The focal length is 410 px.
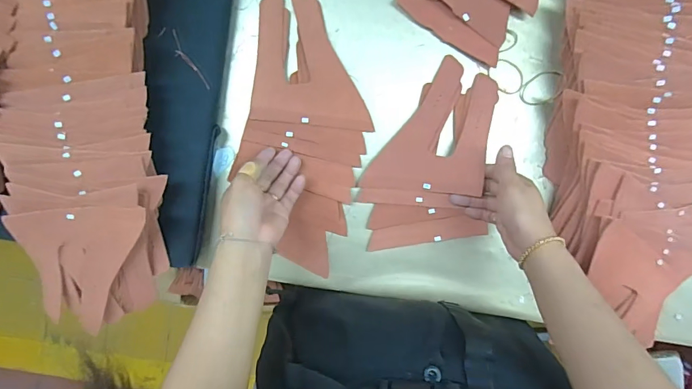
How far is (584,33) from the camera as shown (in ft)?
1.51

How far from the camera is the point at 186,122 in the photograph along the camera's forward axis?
48.2cm

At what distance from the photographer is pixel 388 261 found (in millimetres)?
536

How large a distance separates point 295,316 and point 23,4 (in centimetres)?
45.7

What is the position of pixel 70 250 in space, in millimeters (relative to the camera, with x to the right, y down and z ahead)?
(-318, 65, 460)

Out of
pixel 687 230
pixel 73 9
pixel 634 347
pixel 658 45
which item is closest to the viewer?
pixel 634 347

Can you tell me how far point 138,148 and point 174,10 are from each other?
0.547 ft

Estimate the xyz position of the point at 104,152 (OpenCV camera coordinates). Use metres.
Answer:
(-0.266, -0.046, 0.441)

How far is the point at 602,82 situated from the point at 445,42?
0.583 feet

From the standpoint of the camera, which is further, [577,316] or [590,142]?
[590,142]

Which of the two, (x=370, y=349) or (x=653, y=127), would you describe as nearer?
(x=370, y=349)

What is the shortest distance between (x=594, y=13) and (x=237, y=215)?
1.447 ft

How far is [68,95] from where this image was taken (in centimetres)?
43.7

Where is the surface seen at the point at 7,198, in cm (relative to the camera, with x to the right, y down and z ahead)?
(-37.6, 0.5, 44.0)

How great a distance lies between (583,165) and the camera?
0.48 meters

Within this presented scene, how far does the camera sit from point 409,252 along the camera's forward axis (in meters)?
0.53

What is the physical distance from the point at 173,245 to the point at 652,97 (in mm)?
577

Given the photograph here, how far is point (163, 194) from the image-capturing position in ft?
1.54

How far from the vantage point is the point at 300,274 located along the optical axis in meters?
0.53

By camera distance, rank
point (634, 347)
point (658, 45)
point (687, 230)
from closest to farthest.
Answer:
point (634, 347) < point (658, 45) < point (687, 230)

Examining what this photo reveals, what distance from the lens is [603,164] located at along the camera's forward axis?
0.47 meters

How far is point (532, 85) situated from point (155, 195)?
0.47 metres
